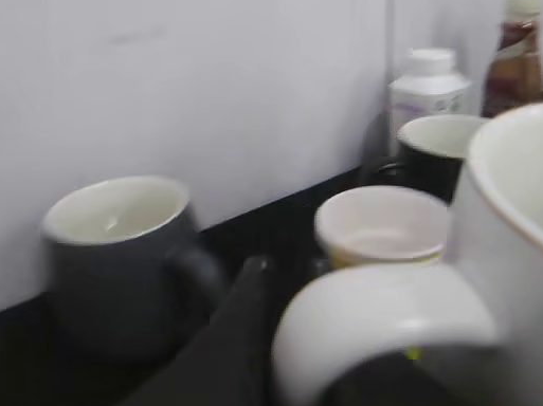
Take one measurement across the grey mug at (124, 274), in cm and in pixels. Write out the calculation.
Real span ≈ 9.5 cm
Edges: (51, 307), (200, 241)
Span in pixels = sqrt((200 - 51)^2 + (307 - 241)^2) = 163 px
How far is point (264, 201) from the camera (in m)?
0.473
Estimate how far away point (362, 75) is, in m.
0.511
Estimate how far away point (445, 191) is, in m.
0.355
